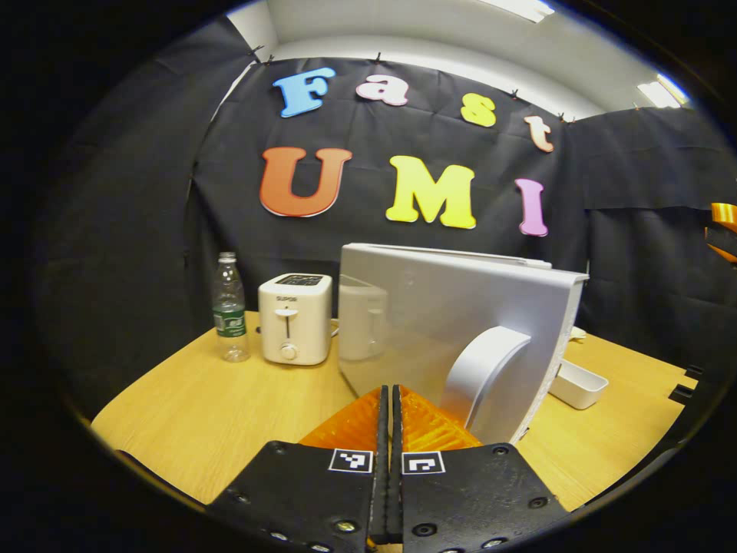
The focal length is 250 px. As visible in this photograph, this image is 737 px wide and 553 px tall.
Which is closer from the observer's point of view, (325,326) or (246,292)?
(325,326)

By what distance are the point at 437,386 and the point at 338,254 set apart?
65.0 centimetres

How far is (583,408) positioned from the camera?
20.7 centimetres

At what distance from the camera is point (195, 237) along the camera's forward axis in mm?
661

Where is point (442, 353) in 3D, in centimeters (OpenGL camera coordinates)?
(4.9, -6.0, -15.3)

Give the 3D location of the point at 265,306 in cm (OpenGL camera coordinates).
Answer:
(-17.2, -5.5, -37.8)

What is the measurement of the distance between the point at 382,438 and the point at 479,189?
956 millimetres

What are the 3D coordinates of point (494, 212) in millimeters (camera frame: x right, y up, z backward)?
(466, 280, -810)

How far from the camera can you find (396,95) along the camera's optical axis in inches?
28.99

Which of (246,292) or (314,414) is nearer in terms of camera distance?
(314,414)

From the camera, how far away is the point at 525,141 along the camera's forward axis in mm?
776

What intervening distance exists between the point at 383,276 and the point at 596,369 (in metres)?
0.531

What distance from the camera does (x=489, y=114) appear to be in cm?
78.1

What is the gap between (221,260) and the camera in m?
0.374

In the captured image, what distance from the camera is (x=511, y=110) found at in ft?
2.502

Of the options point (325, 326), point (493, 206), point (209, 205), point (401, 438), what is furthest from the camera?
point (493, 206)

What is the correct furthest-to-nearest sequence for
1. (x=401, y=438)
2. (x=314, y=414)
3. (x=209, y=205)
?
(x=209, y=205), (x=314, y=414), (x=401, y=438)

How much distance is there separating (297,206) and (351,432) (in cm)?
75.4

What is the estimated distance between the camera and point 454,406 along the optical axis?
4.09 inches

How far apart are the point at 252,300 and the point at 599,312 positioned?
1436 mm

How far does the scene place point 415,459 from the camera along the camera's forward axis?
6.1 centimetres

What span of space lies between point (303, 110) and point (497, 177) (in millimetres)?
814

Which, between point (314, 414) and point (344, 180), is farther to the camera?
point (344, 180)
